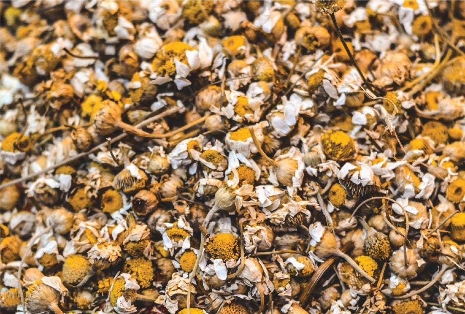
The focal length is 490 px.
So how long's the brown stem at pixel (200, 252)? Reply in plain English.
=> In real life, the brown stem at pixel (200, 252) is about 0.020 m long.
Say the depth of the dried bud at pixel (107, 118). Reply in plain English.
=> From the lens, the dried bud at pixel (107, 118) is about 0.095 m away.
